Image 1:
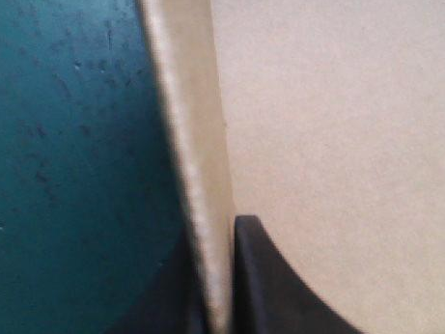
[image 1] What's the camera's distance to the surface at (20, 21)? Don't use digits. nineteen centimetres
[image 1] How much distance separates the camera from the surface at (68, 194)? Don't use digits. twenty centimetres
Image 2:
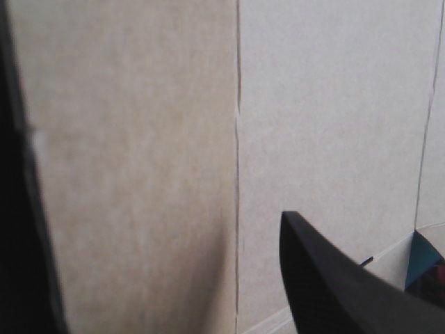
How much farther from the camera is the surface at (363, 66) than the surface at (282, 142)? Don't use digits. three centimetres
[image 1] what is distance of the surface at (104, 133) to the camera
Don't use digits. twenty centimetres
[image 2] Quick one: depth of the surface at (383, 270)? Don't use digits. twenty-five centimetres
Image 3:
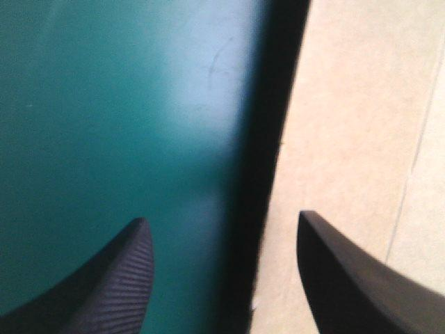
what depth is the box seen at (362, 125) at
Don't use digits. eighteen centimetres
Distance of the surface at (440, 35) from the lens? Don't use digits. eighteen centimetres
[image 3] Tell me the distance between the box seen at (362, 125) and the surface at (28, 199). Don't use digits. sixteen centimetres
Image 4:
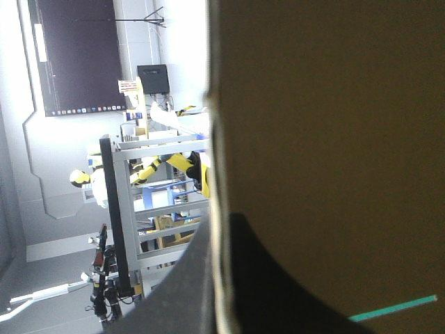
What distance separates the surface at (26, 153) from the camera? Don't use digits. six hundred eleven centimetres
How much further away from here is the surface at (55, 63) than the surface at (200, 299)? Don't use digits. five hundred eighty-five centimetres
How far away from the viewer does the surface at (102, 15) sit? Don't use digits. six hundred centimetres
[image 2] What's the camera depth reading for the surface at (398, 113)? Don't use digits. twenty-two centimetres
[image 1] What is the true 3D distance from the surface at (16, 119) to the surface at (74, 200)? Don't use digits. four centimetres
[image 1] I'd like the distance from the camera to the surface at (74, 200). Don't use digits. twenty centimetres
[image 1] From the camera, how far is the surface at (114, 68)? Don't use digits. nineteen centimetres
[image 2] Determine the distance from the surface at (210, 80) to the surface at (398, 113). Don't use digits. fifteen centimetres
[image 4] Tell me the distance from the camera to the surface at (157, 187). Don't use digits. six hundred forty-six centimetres
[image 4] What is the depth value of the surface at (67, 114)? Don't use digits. six hundred fifteen centimetres
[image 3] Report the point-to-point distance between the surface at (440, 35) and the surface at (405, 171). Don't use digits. seven centimetres
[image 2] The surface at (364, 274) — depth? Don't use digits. eight centimetres
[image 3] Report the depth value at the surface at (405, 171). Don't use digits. nineteen centimetres
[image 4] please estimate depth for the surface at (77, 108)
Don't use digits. six hundred fourteen centimetres
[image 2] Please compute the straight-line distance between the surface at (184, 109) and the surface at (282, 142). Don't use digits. six centimetres
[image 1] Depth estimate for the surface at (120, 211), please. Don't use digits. twenty-one centimetres
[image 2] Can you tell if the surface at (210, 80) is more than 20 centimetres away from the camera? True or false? false
